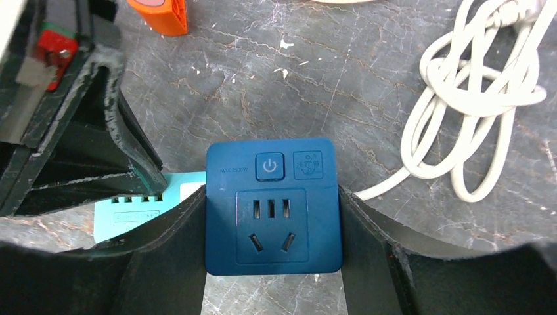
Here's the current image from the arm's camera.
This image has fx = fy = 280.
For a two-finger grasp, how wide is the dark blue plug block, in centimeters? ~5.6 cm
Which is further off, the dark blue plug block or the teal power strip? the teal power strip
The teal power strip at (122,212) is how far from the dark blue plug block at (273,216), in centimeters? ~12.4 cm
